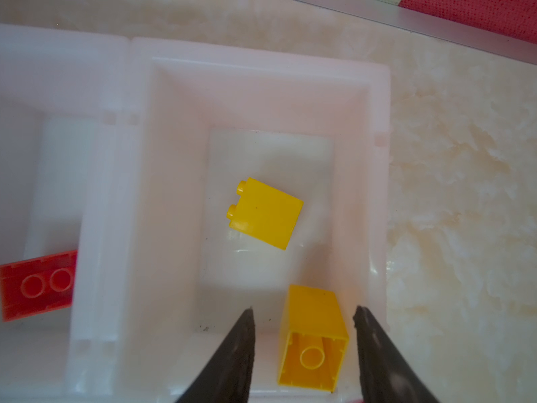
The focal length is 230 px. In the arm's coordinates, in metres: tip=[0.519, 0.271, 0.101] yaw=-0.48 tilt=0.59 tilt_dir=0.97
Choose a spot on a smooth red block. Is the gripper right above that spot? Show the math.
Smooth red block: at (36, 281)
Going straight down, the gripper lands at: (295, 280)
Error right in the picture ≈ -0.158 m
Error up in the picture ≈ 0.005 m
Picture right, in the arm's axes = (cos(yaw), sin(yaw)) = (cos(-0.48), sin(-0.48)) = (0.887, -0.462)
Picture up, in the arm's axes = (-sin(yaw), cos(yaw)) = (0.462, 0.887)
Move = error right × picture right + error up × picture up = -0.158 × (0.887, -0.462) + 0.005 × (0.462, 0.887) = (-0.138, 0.077) m
New position = tip + move = (0.519, 0.271) + (-0.138, 0.077) = (0.381, 0.348) m
Length of the move = √((-0.138)² + 0.077²) = 0.158 m
Lined up (within 0.02 m)? 0.158 ≥ 0.02, so no
